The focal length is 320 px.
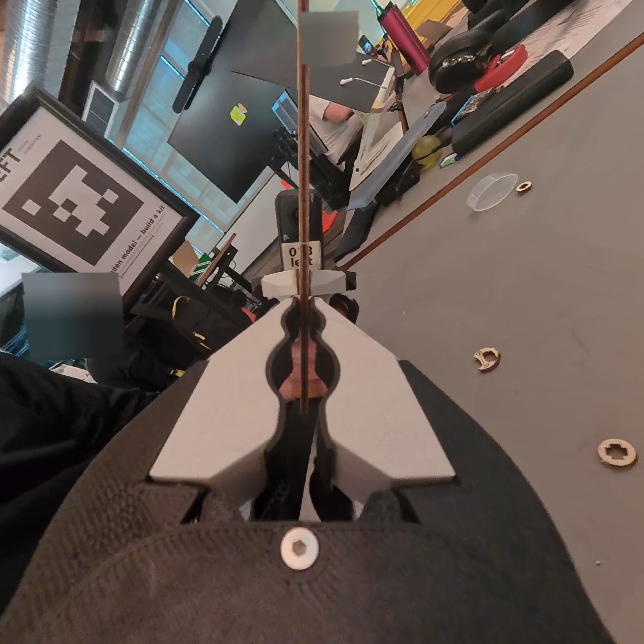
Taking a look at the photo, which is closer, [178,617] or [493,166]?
[178,617]

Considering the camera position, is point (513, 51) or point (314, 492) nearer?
point (314, 492)

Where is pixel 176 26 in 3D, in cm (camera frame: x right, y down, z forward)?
(-181.7, -363.5, 389.6)

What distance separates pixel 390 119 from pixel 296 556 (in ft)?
3.985

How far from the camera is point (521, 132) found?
0.387 meters

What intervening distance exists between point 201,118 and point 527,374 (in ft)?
13.241

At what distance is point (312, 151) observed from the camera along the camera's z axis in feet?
5.271

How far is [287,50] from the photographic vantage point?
734 millimetres

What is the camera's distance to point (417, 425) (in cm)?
7.6

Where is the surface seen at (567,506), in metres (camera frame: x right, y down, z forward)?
(0.111, 0.085, 0.149)

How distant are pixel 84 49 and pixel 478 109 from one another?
5295 millimetres

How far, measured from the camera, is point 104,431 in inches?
13.93

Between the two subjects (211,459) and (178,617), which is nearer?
(178,617)

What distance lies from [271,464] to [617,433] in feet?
0.559

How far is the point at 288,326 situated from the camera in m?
0.115

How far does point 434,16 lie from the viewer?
4.115 feet

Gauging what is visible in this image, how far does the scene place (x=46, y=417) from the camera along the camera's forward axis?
313mm
